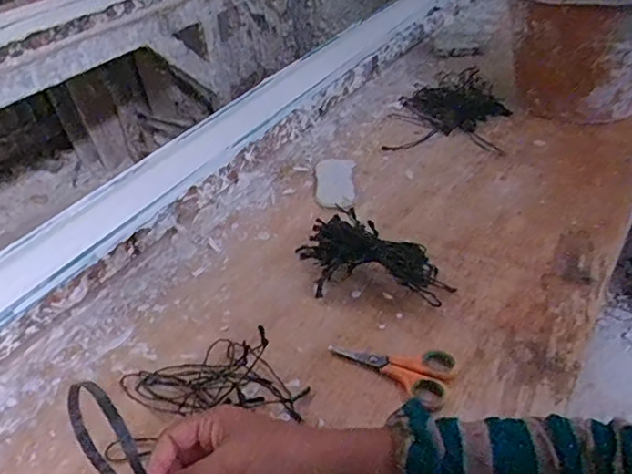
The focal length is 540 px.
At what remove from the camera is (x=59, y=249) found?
602mm

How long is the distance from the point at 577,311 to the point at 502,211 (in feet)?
0.61

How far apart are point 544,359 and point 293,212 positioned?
349 mm

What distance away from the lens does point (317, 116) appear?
34.67 inches

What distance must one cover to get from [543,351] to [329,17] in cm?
188.2

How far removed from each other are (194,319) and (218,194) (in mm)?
218

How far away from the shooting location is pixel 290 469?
36.3cm

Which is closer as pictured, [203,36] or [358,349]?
[358,349]

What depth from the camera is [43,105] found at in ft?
7.48

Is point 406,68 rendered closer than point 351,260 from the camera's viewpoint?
No

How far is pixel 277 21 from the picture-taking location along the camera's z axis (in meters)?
2.15

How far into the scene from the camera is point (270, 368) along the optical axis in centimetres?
51.0

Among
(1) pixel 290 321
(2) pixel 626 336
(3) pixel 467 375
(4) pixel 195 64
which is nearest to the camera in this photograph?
(3) pixel 467 375

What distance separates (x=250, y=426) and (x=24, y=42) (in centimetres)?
134.4

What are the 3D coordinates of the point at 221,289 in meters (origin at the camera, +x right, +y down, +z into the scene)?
(-0.106, 0.059, 0.605)

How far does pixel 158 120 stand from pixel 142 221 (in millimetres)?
2008

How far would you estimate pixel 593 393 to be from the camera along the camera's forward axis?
1410mm

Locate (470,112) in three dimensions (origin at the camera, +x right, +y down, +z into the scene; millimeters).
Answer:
(255, -206, 893)

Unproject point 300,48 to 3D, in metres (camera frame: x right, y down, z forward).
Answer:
(-0.061, -0.767, 2.202)

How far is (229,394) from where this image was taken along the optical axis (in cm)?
47.8

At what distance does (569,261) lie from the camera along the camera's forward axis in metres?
0.60

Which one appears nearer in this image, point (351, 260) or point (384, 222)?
point (351, 260)

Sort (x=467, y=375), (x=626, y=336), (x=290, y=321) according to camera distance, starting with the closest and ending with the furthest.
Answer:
1. (x=467, y=375)
2. (x=290, y=321)
3. (x=626, y=336)
